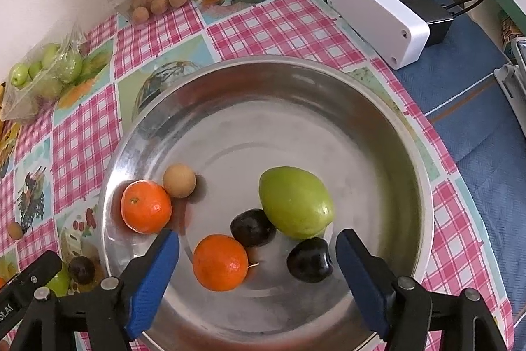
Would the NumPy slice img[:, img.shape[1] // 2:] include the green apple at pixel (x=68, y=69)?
no
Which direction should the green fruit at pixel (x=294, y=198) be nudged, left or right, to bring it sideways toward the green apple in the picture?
left
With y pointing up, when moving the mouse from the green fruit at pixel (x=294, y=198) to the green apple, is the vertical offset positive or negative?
positive
